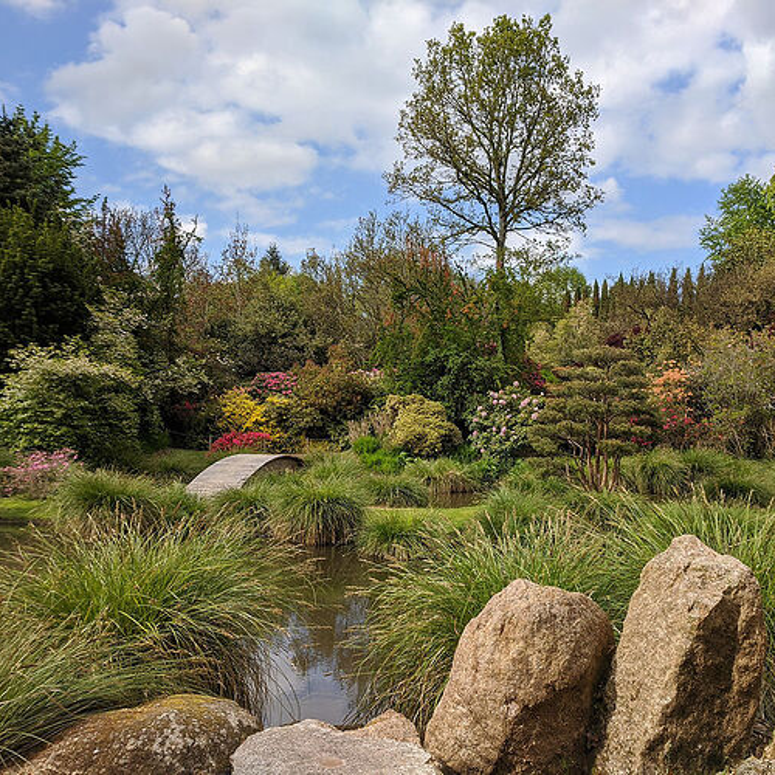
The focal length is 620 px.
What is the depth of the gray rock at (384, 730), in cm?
316.0
